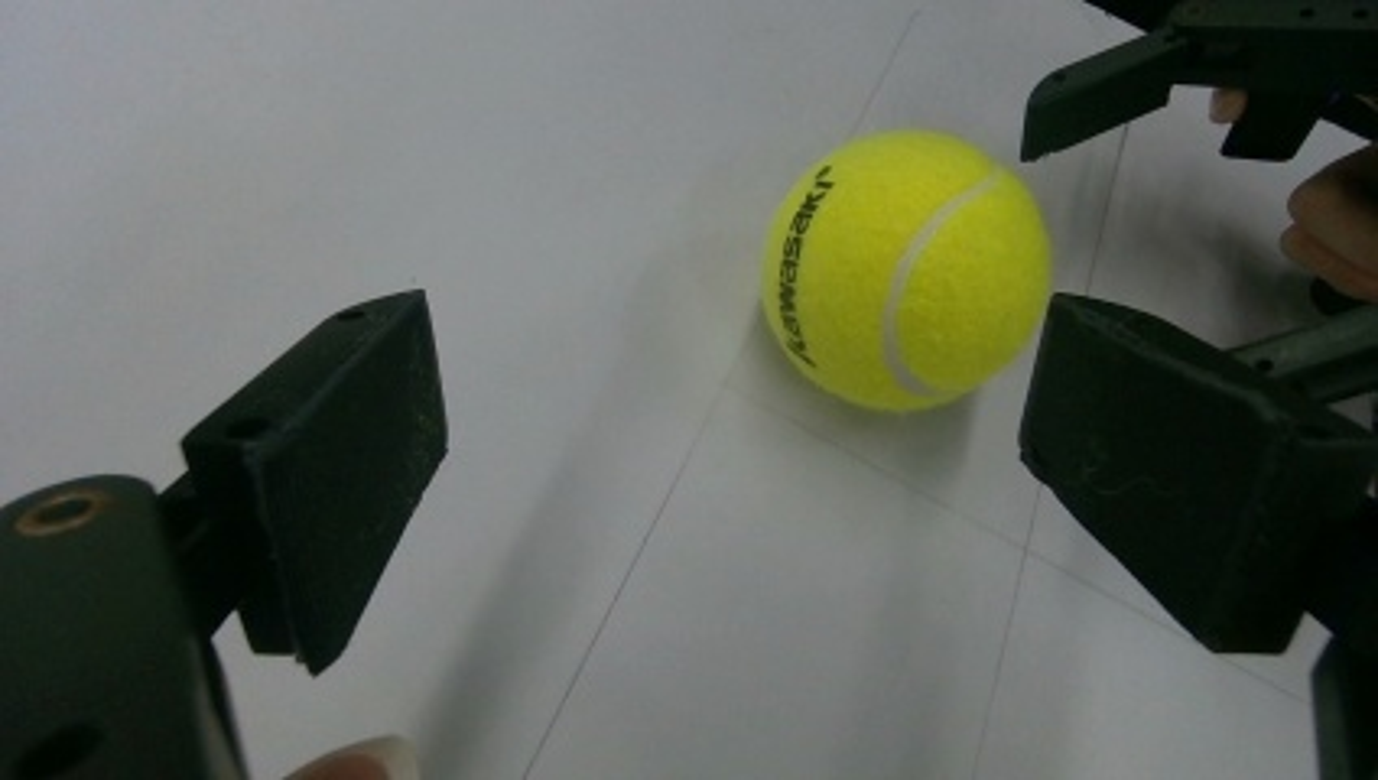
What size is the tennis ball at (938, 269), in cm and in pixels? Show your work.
Physical span ≈ 6.2 cm
Edge pixels: (765, 269), (1048, 269)
Span in pixels = 1048 − 765 = 283 px
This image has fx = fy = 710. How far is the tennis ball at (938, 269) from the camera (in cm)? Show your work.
Distance from the camera = focal length × physical span / span in pixels = 710 × 6.2 / 283 = 15.6 cm
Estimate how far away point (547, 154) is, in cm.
20.6
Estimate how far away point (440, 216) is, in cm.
18.9
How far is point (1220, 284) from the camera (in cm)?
24.9
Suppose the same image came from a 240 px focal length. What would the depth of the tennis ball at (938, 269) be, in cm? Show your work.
Distance from the camera = focal length × physical span / span in pixels = 240 × 6.2 / 283 = 5.3 cm
